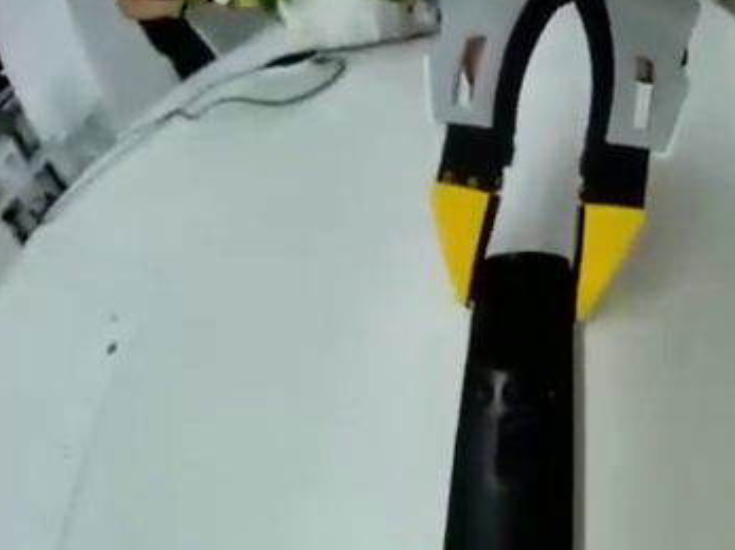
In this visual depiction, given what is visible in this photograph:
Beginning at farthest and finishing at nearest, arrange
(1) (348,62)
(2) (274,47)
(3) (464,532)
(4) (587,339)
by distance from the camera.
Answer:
(2) (274,47) → (1) (348,62) → (4) (587,339) → (3) (464,532)

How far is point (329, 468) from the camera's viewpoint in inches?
6.22

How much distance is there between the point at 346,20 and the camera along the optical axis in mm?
568

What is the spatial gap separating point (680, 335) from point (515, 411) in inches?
3.22

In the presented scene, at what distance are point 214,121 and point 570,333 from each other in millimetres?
519

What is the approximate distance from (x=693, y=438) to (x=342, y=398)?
13.5cm

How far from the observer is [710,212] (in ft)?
0.600

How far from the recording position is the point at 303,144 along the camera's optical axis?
1.212ft

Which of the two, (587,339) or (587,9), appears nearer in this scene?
(587,9)

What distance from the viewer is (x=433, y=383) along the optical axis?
0.167 metres

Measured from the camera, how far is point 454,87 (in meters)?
0.147

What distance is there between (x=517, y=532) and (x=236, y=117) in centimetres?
52.5

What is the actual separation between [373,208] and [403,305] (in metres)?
0.083

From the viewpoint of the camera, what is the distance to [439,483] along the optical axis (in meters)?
0.139

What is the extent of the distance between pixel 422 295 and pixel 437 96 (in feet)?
0.292

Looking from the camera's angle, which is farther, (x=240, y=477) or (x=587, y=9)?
(x=240, y=477)

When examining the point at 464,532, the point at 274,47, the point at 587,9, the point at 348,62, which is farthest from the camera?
the point at 274,47

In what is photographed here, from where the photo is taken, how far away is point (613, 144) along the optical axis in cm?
13.3

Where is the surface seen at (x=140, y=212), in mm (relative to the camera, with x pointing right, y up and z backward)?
(-230, 71, -407)

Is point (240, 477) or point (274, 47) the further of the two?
point (274, 47)

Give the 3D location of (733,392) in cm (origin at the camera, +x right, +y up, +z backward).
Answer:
(13.1, -3.9, -11.9)

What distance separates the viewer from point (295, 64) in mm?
626

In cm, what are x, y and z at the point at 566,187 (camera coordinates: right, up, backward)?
(10.6, 5.2, -22.9)
